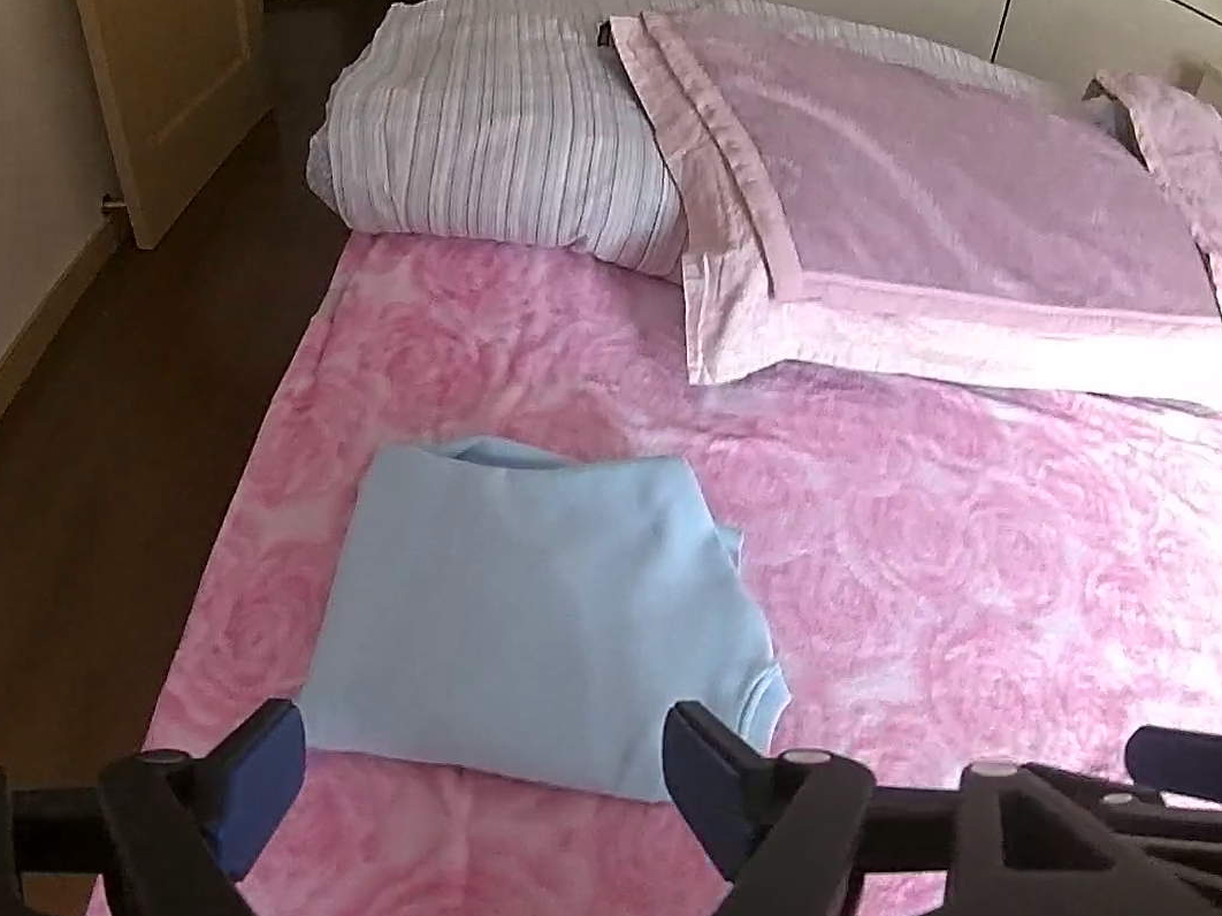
Q1. Please report the distance between the lens and the plush pink blanket at [971, 575]. (in metres) Answer in JSON.
A1. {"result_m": 0.589}

Q2. Grasp planning: width of the light blue cloth at [524, 607], in metres? Answer in JSON.
A2. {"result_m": 0.273}

Q3. Depth estimate for the light blue cloth at [524, 607], please. (in metres) Answer in JSON.
A3. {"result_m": 0.513}

